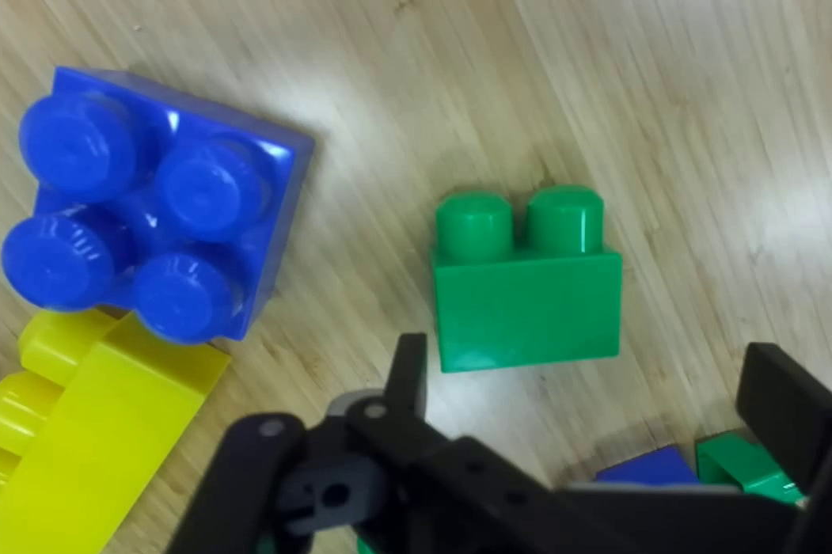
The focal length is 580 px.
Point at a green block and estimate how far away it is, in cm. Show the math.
Position in the image: (527, 309)
Edge pixels: (433, 284), (622, 271)
Span in pixels = sqrt((622 - 433)^2 + (284 - 271)^2) = 189 px
Physical span: about 6.2 cm
Depth = focal length * physical span / span in pixels = 580 * 6.2 / 189 = 19.0 cm
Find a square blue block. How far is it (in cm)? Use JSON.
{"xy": [147, 203], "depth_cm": 15.7}
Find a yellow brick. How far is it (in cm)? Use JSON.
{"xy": [88, 443], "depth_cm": 18.8}
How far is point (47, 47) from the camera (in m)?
0.18
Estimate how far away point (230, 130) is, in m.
0.16
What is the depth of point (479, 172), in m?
0.21
